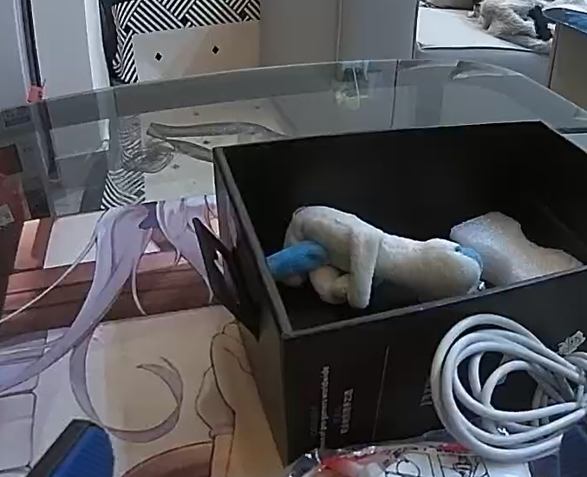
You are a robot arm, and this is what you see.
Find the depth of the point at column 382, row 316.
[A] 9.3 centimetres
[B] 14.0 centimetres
B
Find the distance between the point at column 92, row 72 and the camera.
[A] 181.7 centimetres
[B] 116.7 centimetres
B
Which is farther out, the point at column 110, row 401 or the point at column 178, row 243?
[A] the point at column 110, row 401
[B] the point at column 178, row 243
B
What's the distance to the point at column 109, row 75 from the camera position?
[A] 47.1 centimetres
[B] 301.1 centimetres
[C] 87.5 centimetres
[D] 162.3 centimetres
D
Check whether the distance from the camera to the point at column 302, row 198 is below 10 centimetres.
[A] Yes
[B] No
B
